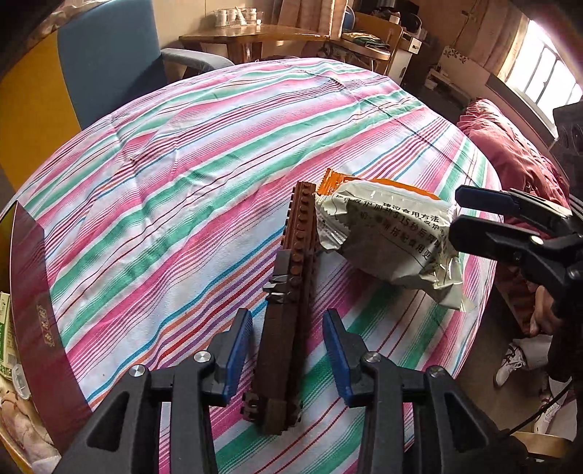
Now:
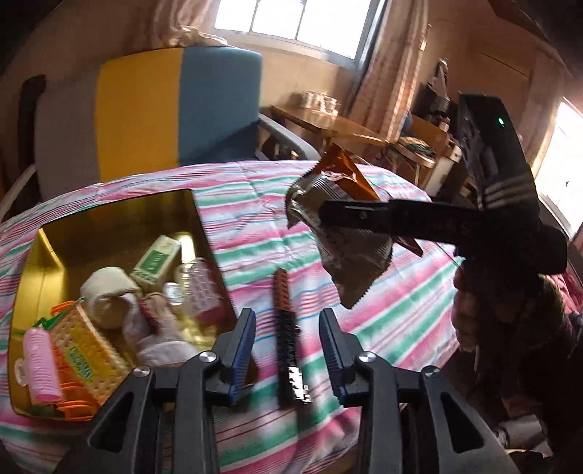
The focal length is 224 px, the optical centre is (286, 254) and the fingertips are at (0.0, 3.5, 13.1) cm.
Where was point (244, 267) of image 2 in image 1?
[86, 290]
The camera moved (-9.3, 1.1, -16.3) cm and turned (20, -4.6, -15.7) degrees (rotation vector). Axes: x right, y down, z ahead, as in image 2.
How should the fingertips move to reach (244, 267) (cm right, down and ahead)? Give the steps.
Match in image 1: (86, 290)
Lens distortion: too large to triangulate
Estimated depth: about 28.3 cm
Right of the camera = (x - centre x) * depth / focal length = (244 - 286) * 28.3 / 224 = -5.3 cm
Down from the camera = (y - centre y) * depth / focal length = (267 - 254) * 28.3 / 224 = 1.6 cm
Offset = (right, down, depth) - fingertips = (-5.3, 1.6, 28.3) - (0.0, 3.5, 13.1) = (-5.3, -1.9, 15.2) cm
Is that point where the fingertips would close? no
